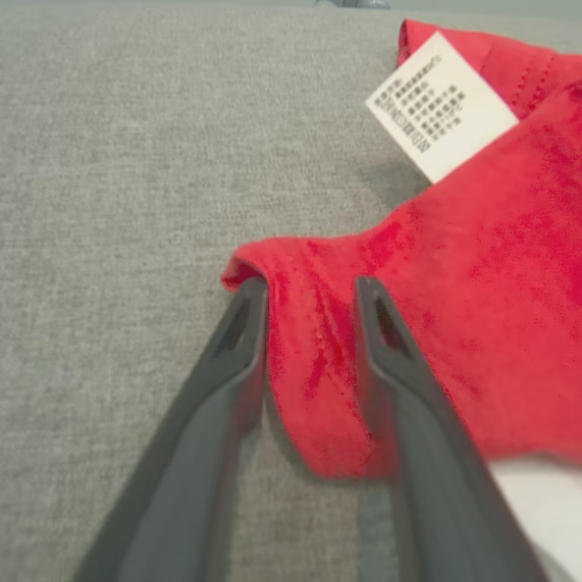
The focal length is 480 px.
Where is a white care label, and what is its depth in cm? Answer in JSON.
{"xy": [439, 108], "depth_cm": 12.5}
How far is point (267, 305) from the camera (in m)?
0.10
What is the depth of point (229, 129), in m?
0.16
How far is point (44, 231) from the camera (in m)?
0.12
